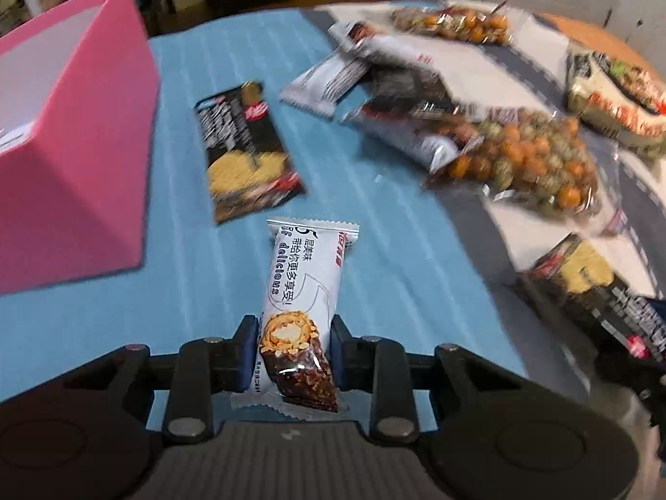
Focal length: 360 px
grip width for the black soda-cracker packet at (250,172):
0.051 metres
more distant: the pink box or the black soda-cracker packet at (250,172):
the black soda-cracker packet
